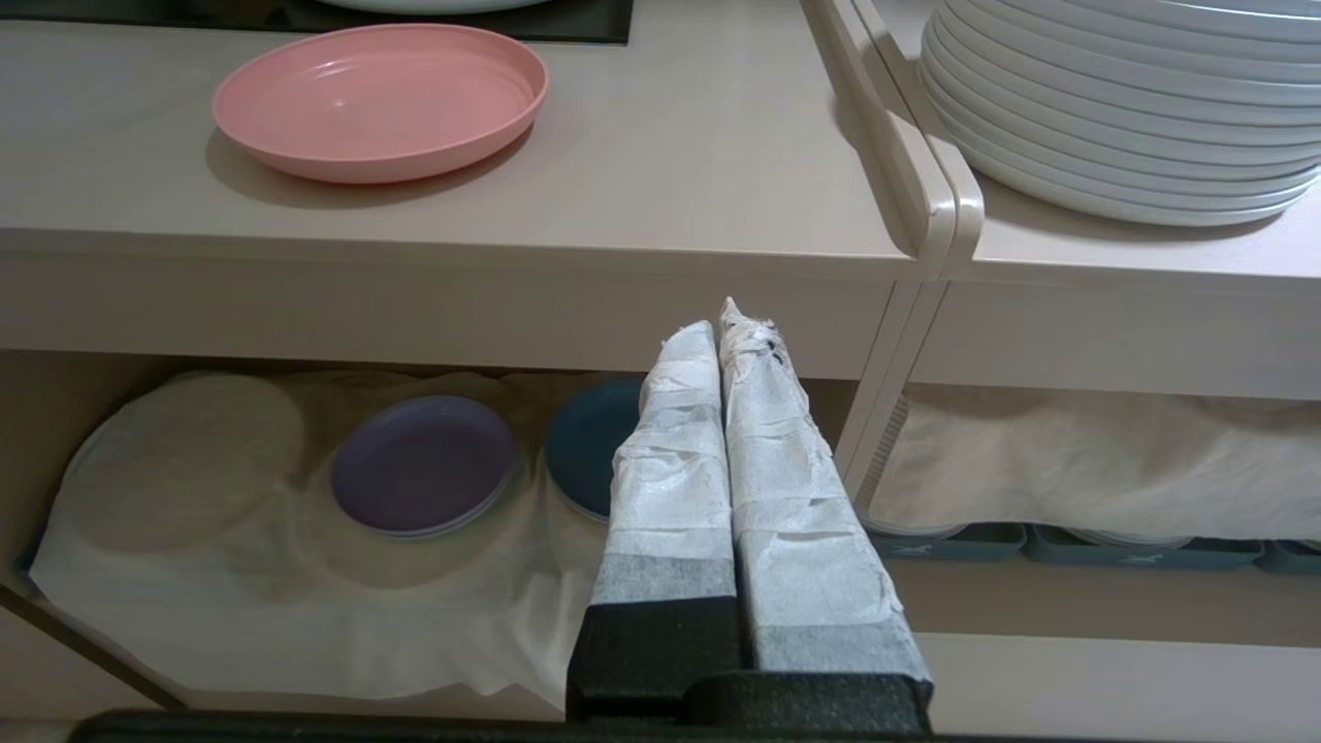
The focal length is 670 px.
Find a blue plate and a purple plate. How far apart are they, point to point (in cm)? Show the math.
Blue plate: pixel (587, 445), depth ≈ 75.2 cm
Purple plate: pixel (425, 464), depth ≈ 74.7 cm
Gap in the image plane ≈ 18.3 cm
Depth gap = 75.2 - 74.7 = 0.5 cm
Straight-line distance = sqrt(gap in the image plane^2 + depth gap^2) = sqrt(18.3^2 + 0.5^2) = 18.3 cm
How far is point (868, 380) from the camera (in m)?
0.424
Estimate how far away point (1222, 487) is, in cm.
67.4
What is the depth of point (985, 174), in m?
0.395
